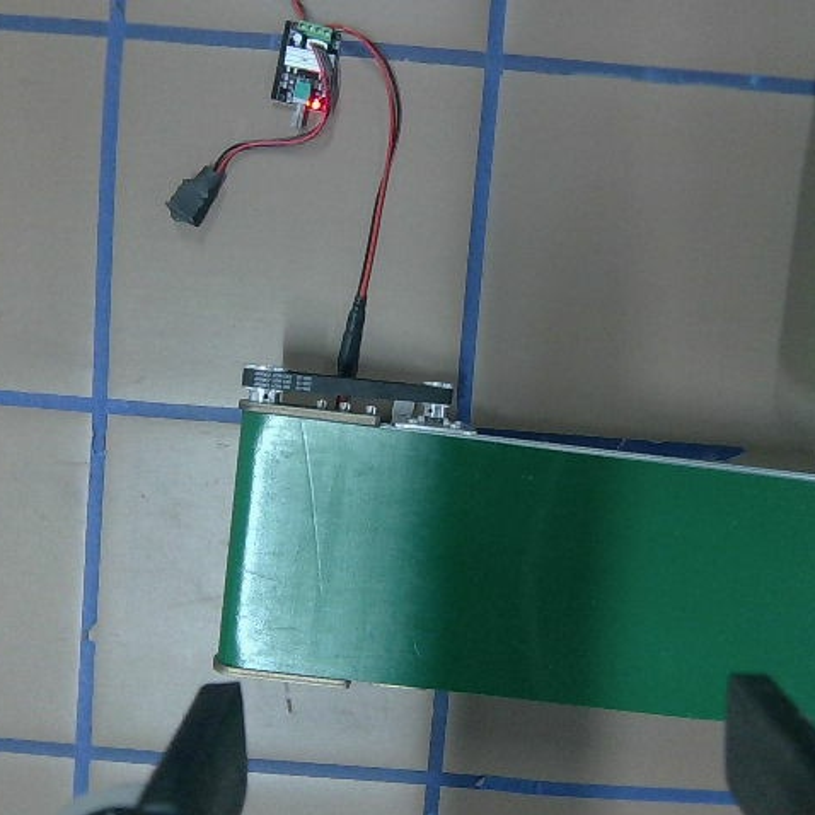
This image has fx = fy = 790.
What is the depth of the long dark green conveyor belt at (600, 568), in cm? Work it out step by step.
True size ~ 14.6 cm
Endpoints: (586, 704), (613, 455)
Size in the image = sqrt((613 - 586)**2 + (704 - 455)**2) = 250 px
Distance = focal length * true size / size in the image = 790 * 14.6 / 250 = 46.1 cm
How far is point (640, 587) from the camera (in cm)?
45.5
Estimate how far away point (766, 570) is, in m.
0.46
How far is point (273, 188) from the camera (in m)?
0.51
